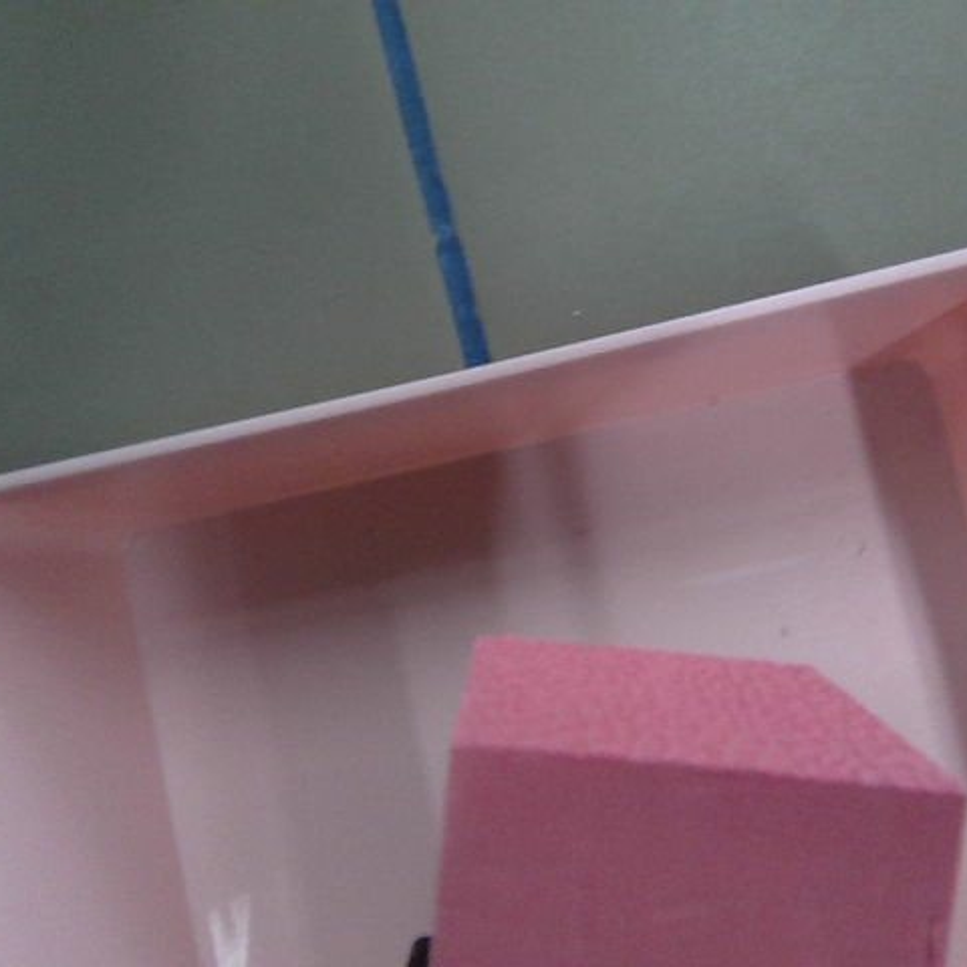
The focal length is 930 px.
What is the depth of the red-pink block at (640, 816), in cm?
9.5
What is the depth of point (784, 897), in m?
0.095
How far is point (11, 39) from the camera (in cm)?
37.2
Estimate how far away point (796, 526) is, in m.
0.328
